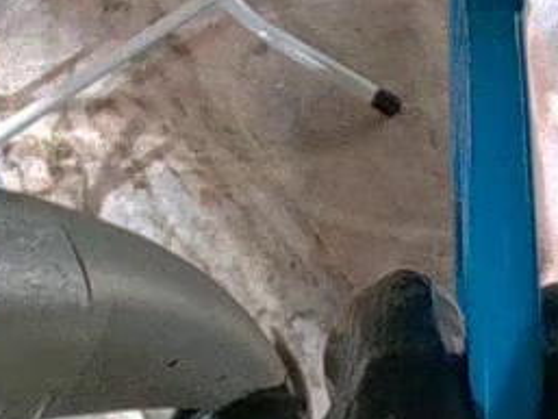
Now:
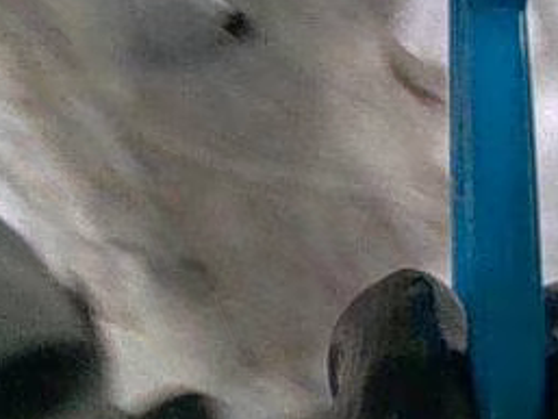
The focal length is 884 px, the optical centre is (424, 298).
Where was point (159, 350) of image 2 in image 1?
hidden
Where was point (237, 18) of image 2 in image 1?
[385, 97]
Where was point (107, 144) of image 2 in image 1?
[280, 223]
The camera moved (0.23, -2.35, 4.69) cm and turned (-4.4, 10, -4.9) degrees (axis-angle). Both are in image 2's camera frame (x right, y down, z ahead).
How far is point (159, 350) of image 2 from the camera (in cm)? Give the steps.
Match in image 1: hidden, so can't triangulate
Depth by eye ≈ 84.2 cm
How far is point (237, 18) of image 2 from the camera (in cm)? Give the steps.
Match in image 1: (385, 97)
Lens distortion: small
Corrected for the turn = (385, 97) rotated by (4.4, -10, 4.9) degrees = (246, 9)
Disparity in x = 246 − 237 = 9 px, too small to triangulate
Depth by eye ≈ 94.7 cm
